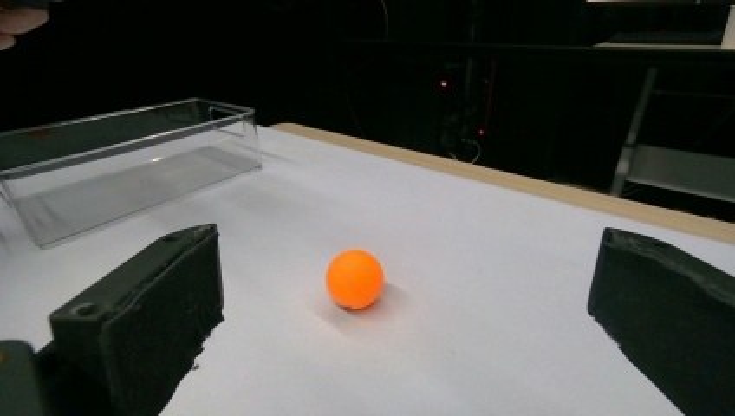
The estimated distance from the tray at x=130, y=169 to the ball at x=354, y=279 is 11 inches.
